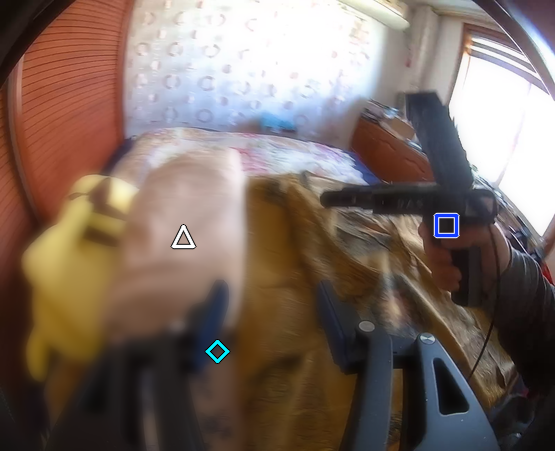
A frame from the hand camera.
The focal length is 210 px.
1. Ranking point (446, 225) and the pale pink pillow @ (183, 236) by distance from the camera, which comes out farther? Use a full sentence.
Of point (446, 225) and the pale pink pillow @ (183, 236), the one sitting further away is the pale pink pillow @ (183, 236).
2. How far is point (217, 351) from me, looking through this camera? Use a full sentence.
From the viewpoint of this photo, point (217, 351) is 15.0 cm away.
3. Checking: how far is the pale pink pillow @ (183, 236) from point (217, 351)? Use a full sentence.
A straight line from the pale pink pillow @ (183, 236) to point (217, 351) would be 10.3 cm long.
